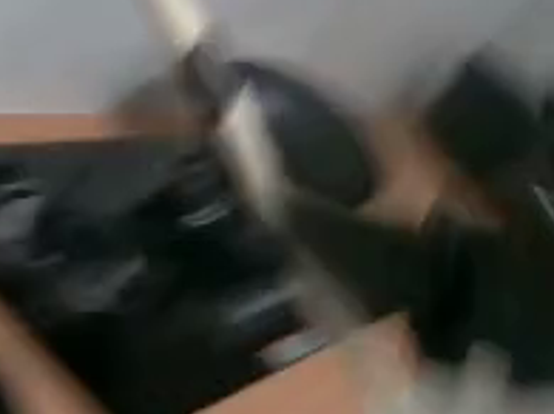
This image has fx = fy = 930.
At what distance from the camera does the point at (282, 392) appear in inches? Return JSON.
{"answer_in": 37.1}

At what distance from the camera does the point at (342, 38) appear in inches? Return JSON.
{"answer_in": 63.7}

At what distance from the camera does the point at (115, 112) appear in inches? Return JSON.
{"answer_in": 47.9}

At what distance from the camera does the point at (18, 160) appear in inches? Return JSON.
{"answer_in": 39.2}

